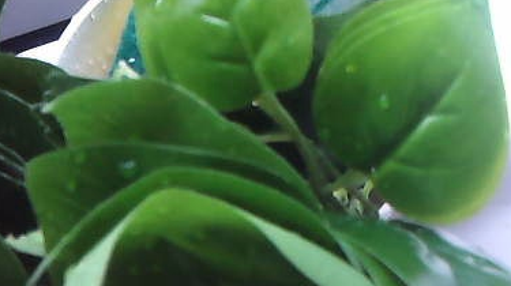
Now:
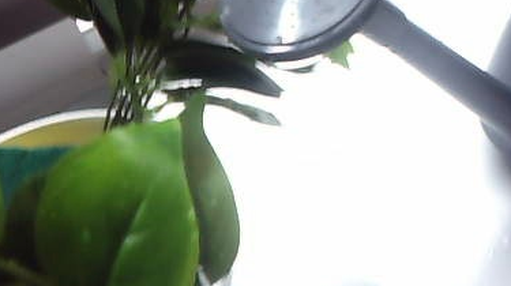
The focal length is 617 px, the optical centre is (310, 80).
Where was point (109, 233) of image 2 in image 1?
[411, 105]
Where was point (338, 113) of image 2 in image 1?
out of view
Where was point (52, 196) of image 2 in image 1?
[351, 46]
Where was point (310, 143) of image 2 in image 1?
hidden
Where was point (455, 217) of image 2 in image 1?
out of view
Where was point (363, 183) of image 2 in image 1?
out of view
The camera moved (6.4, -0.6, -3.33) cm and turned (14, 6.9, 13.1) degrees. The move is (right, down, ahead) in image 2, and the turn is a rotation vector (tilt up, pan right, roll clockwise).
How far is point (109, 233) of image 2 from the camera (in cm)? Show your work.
Same point in image 1: (411, 105)
Lens distortion: small
With the camera's turn undone = (411, 105) rotated by (-14, -6.9, -13.1) degrees = (359, 242)
Disparity in x = 359 − 109 = 250 px
Pixels from centre = 359 − 310 = 49 px
Depth = (focal length × move right − pixels from centre × move ahead) ÷ disparity = (617 × 6.4 − 49 × (-3.33)) ÷ 250 = (3948.8 − (-163.17)) ÷ 250 = 4111.97 ÷ 250 = 16.4 cm
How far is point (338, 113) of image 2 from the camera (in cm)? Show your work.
Same point in image 1: out of view, so can't triangulate
Estimated depth ≈ 48.8 cm
